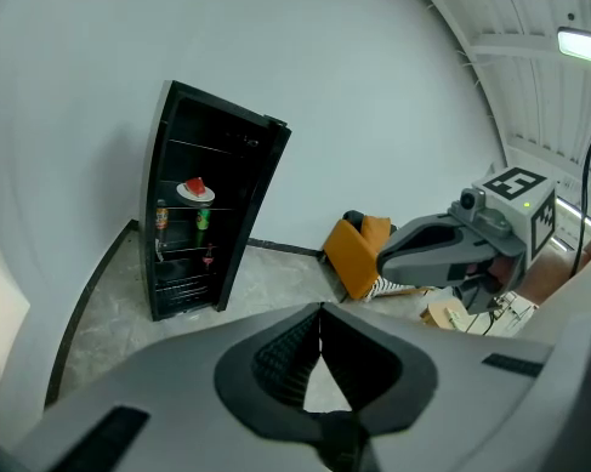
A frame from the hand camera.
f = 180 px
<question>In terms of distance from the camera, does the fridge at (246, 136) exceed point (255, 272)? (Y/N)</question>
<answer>N.</answer>
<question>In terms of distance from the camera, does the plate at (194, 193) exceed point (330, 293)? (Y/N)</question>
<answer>N.</answer>
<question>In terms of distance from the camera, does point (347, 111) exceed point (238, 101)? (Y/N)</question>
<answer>Y.</answer>
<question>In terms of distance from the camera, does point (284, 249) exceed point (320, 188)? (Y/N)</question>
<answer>Y.</answer>
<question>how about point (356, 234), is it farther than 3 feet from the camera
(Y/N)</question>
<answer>Y.</answer>
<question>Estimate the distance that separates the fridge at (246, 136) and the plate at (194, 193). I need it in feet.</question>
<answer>1.0 feet.</answer>
